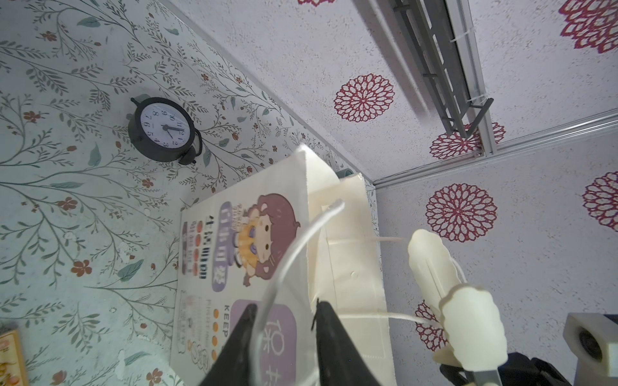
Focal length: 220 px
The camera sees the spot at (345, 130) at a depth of 29.9 inches.
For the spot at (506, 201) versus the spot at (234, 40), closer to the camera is the spot at (234, 40).
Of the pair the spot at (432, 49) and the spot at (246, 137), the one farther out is the spot at (246, 137).
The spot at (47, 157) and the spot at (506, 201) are 43.2 inches apart.
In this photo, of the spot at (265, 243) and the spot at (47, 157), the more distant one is the spot at (47, 157).
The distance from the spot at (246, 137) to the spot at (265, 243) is 13.9 inches.
